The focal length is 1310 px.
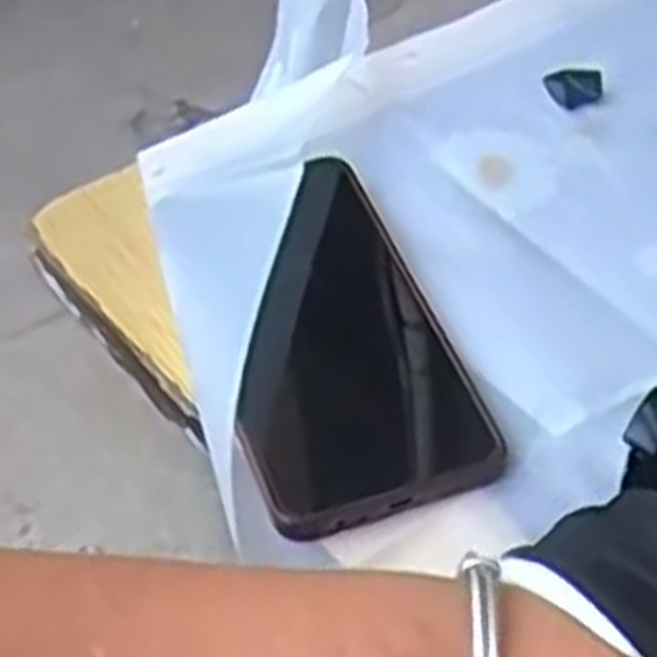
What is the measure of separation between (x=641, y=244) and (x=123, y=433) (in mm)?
656

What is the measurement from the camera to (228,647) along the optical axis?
281mm

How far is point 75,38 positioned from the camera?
1395 millimetres

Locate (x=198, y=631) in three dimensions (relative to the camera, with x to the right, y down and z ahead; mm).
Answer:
(-29, 67, 285)

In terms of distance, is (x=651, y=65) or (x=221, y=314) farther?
(x=651, y=65)

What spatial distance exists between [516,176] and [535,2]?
0.128 m

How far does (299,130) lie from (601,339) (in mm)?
149

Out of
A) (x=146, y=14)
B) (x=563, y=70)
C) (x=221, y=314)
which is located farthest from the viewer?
(x=146, y=14)

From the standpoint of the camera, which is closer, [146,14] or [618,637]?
[618,637]

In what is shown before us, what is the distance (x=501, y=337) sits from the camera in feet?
1.487

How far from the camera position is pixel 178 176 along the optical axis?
20.07 inches

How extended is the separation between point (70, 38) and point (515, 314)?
1033mm

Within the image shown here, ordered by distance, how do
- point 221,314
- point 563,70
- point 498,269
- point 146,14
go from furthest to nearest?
1. point 146,14
2. point 563,70
3. point 498,269
4. point 221,314

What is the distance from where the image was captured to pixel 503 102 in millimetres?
542

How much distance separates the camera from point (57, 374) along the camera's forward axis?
104.9 cm

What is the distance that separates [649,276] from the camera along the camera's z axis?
47.3cm

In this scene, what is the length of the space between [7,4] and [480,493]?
1.154 metres

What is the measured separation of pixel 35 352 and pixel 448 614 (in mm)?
848

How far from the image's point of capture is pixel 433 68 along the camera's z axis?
561 mm

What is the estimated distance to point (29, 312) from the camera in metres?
1.128

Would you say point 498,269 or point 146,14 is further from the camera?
point 146,14

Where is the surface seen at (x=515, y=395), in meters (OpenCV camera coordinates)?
(0.062, 0.022, 0.434)

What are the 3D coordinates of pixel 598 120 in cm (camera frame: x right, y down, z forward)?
(11.1, -8.5, 54.2)
